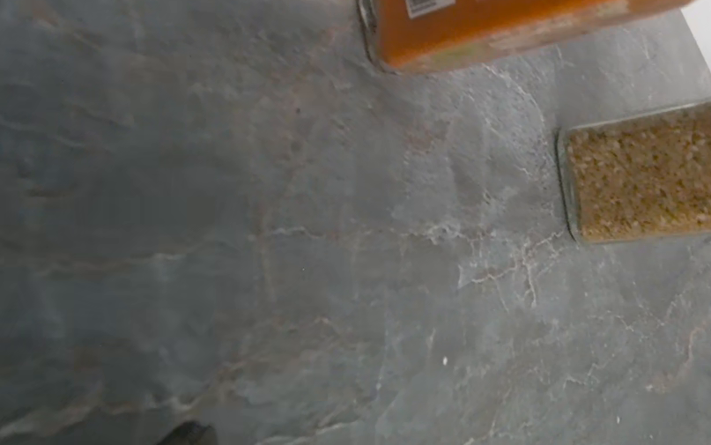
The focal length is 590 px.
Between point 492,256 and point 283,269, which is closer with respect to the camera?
point 283,269

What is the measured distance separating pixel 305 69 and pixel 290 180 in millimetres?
26

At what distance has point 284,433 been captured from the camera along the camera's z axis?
0.446ft

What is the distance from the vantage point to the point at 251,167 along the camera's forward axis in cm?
13.3

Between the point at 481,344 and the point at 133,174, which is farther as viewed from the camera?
the point at 481,344

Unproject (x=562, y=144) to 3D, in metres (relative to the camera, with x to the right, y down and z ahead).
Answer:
(0.090, -0.031, 0.243)

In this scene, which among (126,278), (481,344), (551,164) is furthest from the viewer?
(551,164)

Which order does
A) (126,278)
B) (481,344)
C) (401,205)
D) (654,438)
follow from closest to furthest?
(126,278) < (401,205) < (481,344) < (654,438)

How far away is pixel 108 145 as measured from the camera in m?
0.11

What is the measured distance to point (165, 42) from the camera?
0.12 metres

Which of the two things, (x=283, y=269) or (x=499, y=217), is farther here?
(x=499, y=217)

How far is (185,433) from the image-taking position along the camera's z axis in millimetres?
104

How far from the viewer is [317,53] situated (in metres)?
0.15

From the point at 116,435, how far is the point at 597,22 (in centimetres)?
11.9

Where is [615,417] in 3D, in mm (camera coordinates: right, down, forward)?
(118, 82, 264)

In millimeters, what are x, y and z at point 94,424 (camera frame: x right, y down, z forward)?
(-38, 28, 110)

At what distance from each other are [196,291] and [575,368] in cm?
17.1

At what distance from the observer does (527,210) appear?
0.22 meters

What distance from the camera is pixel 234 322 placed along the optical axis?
0.13m

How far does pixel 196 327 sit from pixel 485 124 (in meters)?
0.12

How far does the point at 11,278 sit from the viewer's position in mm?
102

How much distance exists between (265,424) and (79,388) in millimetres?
37
